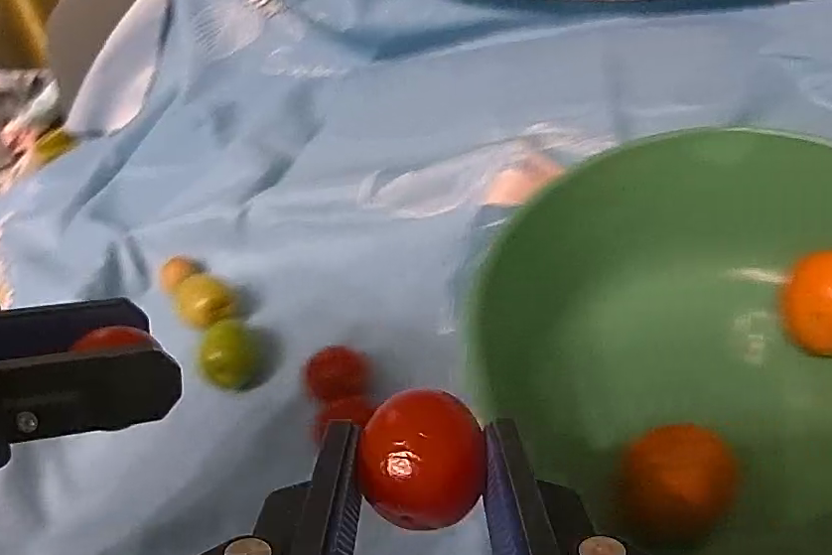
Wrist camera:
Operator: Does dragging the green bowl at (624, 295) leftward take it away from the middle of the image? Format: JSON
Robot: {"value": "no"}
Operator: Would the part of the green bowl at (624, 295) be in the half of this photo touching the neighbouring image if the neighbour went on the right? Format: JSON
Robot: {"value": "yes"}
